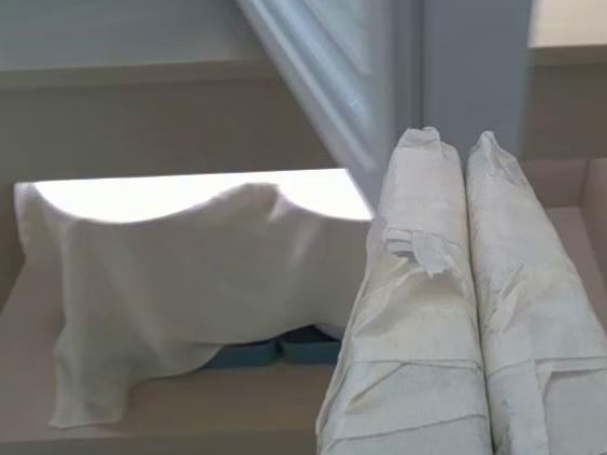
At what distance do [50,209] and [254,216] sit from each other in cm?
21.4

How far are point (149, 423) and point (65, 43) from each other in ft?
1.65

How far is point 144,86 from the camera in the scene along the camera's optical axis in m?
0.48

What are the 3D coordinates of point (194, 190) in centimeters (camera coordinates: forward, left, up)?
(75.3, 11.0, 3.8)

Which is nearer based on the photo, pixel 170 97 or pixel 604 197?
pixel 170 97

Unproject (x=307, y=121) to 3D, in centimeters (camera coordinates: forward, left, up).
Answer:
(49.2, -0.4, 7.4)

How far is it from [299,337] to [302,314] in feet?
0.21

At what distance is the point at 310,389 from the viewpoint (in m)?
0.85

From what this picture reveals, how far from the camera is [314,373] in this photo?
86.2 cm

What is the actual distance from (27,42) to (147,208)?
274 mm

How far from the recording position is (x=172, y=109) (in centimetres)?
49.2

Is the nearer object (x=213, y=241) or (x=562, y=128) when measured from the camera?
(x=562, y=128)

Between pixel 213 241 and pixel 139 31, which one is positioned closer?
pixel 139 31

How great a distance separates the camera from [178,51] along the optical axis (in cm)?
47.6

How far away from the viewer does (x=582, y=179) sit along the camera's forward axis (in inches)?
38.07

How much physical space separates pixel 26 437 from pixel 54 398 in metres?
0.05

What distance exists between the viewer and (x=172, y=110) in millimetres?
494

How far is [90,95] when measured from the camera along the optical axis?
489mm

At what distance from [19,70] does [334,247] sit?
34.5 centimetres

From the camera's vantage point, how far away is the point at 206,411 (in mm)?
852

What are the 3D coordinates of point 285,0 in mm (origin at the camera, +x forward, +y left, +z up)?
(396, 9, 127)
